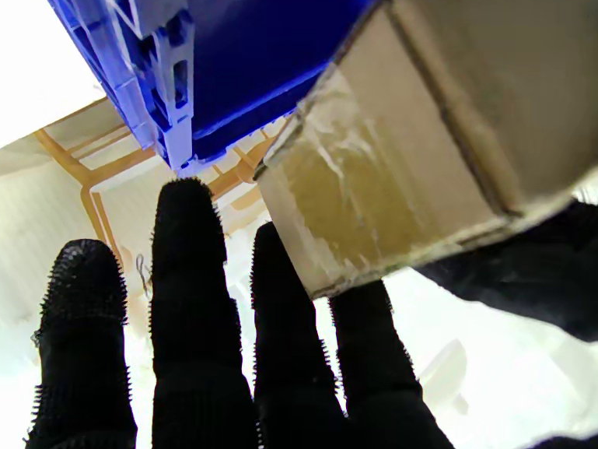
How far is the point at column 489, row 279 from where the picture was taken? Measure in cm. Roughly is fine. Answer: 15 centimetres
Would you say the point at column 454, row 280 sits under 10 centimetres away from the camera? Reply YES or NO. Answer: NO
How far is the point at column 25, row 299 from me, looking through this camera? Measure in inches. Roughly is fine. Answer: 22 inches
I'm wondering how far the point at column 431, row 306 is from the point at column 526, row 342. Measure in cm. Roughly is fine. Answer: 19 centimetres
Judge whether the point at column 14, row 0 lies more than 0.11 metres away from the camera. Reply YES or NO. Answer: YES
